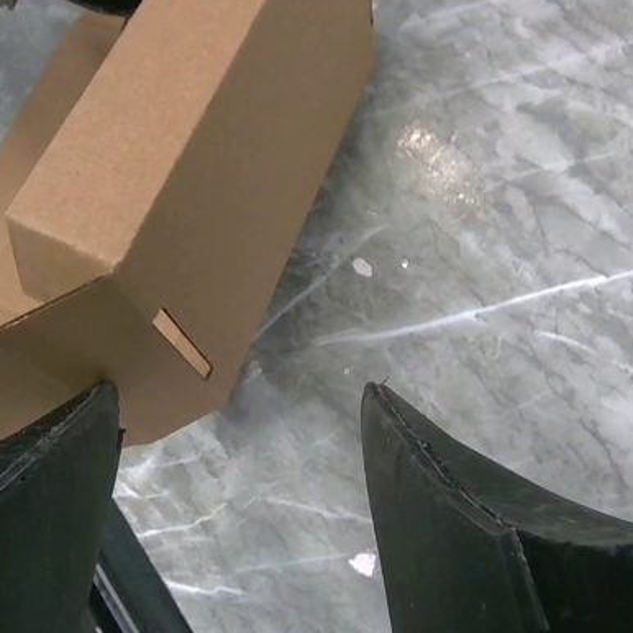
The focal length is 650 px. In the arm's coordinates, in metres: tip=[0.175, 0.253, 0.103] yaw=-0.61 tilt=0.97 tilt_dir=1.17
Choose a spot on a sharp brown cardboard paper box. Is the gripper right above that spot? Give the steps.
Sharp brown cardboard paper box: at (153, 222)
Spot straight below the gripper: (321, 384)
Gap right in the picture ≈ -0.007 m
Gap up in the picture ≈ 0.035 m
Picture right, in the arm's axes = (cos(yaw), sin(yaw)) = (cos(-0.61), sin(-0.61)) = (0.820, -0.573)
Picture up, in the arm's axes = (-sin(yaw), cos(yaw)) = (0.573, 0.820)
Move = gap right × picture right + gap up × picture up = -0.007 × (0.820, -0.573) + 0.035 × (0.573, 0.820) = (0.014, 0.033) m
Target = tip + move = (0.175, 0.253) + (0.014, 0.033) = (0.189, 0.286) m
Distance to move = √(0.014² + 0.033²) = 0.036 m
Lined up (within 0.02 m)? 0.036 ≥ 0.02, so no
